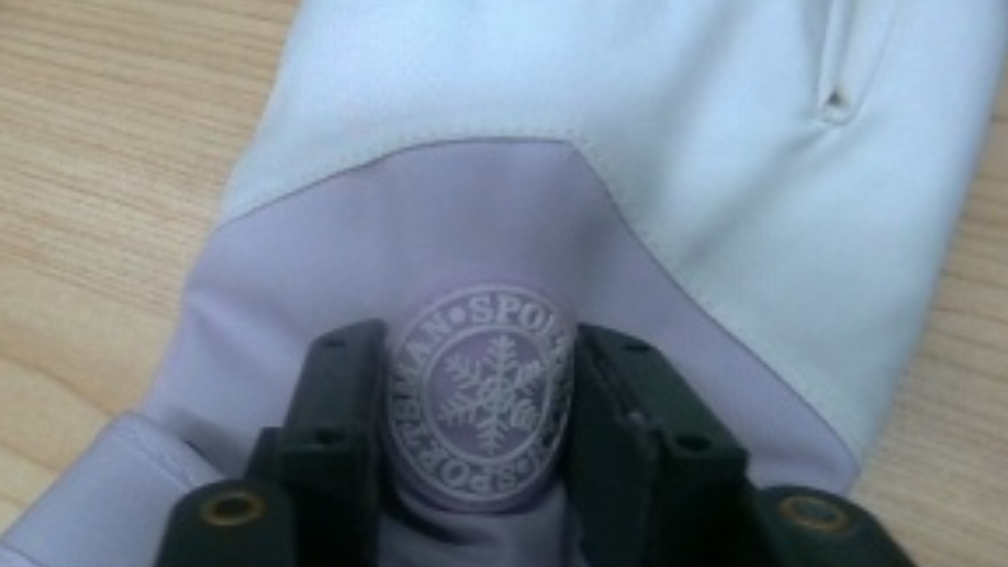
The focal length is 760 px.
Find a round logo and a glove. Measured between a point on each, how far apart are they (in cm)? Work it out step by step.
Round logo: pixel (481, 351), depth ≈ 9.3 cm
Glove: pixel (467, 148), depth ≈ 10.6 cm
Offset across the image ≈ 2.8 cm
Depth offset = 10.6 - 9.3 = 1.3 cm
Distance = √(offset across the image² + depth offset²) = √(2.8² + 1.3²) = 3.1 cm
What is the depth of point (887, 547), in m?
0.06
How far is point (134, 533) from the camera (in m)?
0.09
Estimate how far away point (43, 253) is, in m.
0.14
